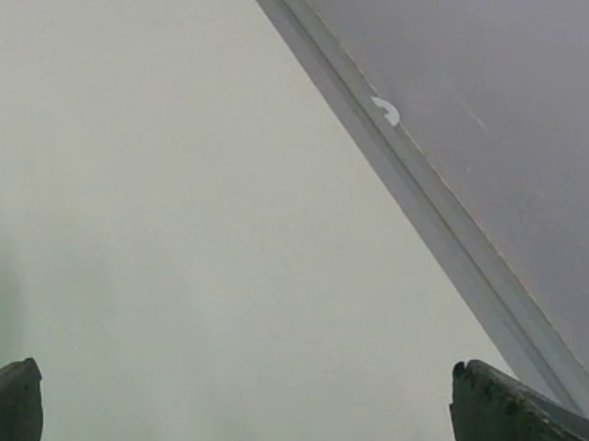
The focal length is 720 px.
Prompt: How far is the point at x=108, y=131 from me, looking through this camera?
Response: about 35.3 centimetres

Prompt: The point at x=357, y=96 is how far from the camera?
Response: about 46.4 centimetres

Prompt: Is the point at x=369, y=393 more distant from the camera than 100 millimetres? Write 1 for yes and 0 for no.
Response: 1

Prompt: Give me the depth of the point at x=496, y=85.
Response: about 41.6 centimetres

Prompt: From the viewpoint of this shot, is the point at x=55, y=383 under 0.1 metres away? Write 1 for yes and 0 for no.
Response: 0

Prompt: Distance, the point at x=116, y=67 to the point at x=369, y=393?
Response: about 22.9 centimetres

